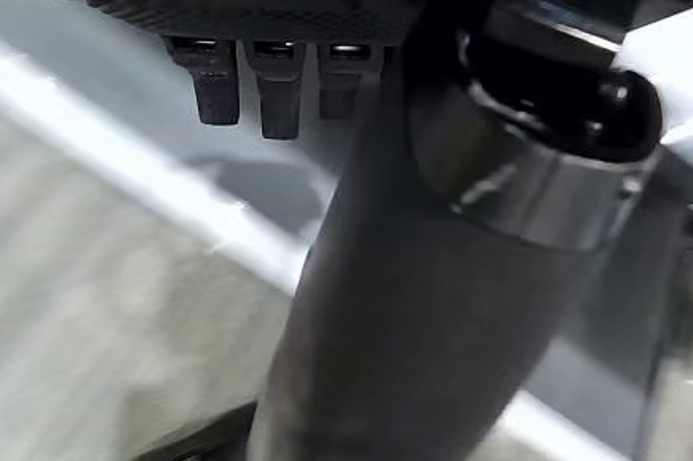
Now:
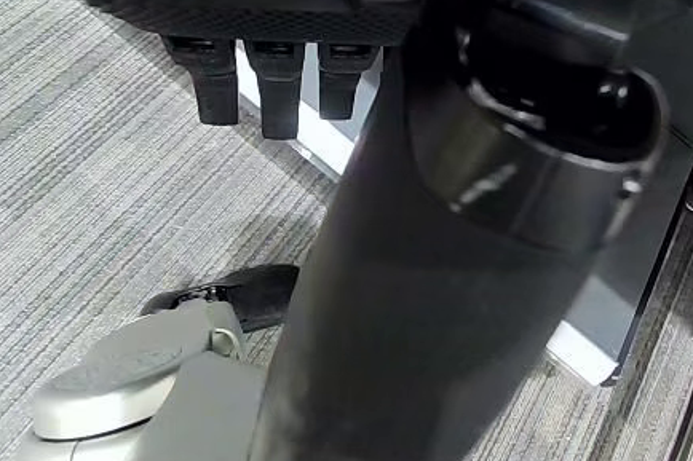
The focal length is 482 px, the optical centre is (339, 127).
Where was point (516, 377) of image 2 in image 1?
on the gripper
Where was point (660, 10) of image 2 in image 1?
on the gripper
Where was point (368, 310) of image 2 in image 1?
on the gripper
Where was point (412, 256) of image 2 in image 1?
on the gripper
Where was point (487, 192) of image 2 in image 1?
on the gripper
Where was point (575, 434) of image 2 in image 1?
out of view
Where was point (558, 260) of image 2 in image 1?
on the gripper
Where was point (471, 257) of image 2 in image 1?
on the gripper
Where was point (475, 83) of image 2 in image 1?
on the gripper
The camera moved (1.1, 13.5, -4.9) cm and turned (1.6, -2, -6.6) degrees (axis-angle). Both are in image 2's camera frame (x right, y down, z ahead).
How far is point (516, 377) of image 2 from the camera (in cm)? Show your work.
Same point in image 1: it moves with the camera, so can't triangulate
Estimated depth ≈ 7.8 cm
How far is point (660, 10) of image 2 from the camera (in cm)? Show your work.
Same point in image 1: it moves with the camera, so can't triangulate
Estimated depth ≈ 6.8 cm
